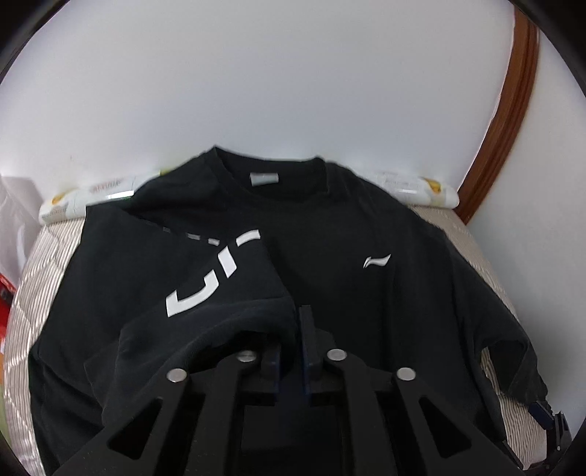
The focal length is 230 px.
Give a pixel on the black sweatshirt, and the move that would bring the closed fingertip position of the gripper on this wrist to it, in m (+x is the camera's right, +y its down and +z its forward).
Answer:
[366,293], offset (0.080, 0.005, 0.089)

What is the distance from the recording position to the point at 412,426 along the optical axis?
4.1 cm

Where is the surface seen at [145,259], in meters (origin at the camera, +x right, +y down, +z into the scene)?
(-0.144, 0.005, 0.196)

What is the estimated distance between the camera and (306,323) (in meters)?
0.098

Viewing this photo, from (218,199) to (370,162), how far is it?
0.860 feet

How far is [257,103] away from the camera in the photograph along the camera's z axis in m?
0.252

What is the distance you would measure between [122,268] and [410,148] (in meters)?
0.471

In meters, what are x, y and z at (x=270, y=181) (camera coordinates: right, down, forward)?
(-0.024, -0.093, 0.278)

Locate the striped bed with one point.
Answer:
(48, 256)

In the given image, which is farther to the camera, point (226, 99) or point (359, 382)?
point (226, 99)

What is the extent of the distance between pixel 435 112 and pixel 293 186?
312mm

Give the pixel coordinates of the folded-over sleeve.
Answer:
[205,293]

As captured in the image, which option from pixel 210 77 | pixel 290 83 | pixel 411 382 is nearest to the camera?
pixel 411 382

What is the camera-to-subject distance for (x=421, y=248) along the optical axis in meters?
0.270

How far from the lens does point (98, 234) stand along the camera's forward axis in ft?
0.624

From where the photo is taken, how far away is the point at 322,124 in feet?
0.952

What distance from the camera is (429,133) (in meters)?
0.317

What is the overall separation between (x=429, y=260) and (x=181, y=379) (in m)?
0.299

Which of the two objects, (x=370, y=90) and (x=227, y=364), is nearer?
(x=227, y=364)

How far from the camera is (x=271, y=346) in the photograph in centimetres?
8.5
